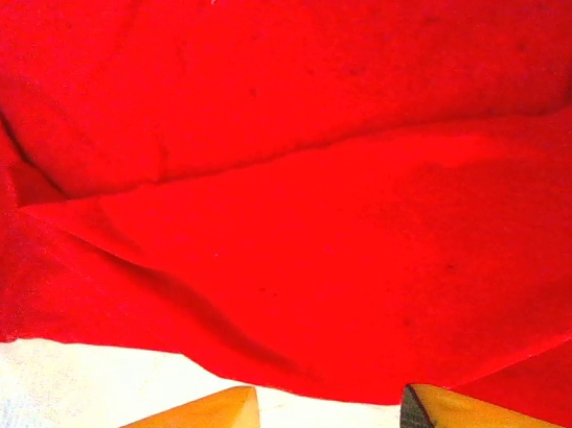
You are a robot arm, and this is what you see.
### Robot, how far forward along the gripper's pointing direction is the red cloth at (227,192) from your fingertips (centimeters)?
Something like 11 cm.

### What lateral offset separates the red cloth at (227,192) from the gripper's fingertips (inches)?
About 2 in to the left.

